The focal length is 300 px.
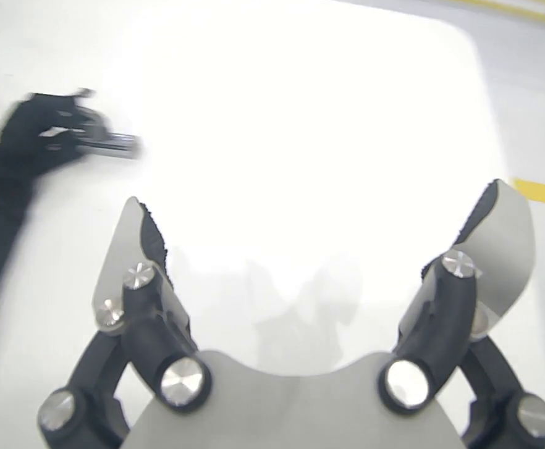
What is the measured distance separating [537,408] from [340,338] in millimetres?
142

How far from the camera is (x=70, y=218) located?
0.783ft

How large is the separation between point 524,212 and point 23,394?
273mm

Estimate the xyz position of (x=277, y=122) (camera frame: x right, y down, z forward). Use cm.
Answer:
(0.5, -9.7, 27.5)

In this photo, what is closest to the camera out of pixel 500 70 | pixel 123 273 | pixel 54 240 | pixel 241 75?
pixel 123 273

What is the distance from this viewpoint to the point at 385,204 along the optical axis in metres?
0.238

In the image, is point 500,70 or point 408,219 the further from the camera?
point 500,70

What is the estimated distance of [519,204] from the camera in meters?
0.084

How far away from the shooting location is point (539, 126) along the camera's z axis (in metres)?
1.230

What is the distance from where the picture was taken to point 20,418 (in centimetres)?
18.6

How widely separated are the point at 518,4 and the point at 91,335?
9.290 ft

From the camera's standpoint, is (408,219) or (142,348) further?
(408,219)

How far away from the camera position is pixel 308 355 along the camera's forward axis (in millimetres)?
196

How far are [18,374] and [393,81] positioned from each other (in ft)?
1.304

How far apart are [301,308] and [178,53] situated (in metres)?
0.300

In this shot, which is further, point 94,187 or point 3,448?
point 94,187

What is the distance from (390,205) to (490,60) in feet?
6.166

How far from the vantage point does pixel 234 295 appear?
0.698 feet

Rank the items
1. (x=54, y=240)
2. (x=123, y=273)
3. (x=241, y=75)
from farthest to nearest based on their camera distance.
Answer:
1. (x=241, y=75)
2. (x=54, y=240)
3. (x=123, y=273)

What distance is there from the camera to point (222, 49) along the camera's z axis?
1.054 ft

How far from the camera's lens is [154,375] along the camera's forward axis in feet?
0.226

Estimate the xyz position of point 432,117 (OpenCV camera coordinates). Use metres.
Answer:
(0.165, -0.109, 0.278)

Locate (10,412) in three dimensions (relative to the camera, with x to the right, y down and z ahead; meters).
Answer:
(-0.155, 0.112, 0.187)
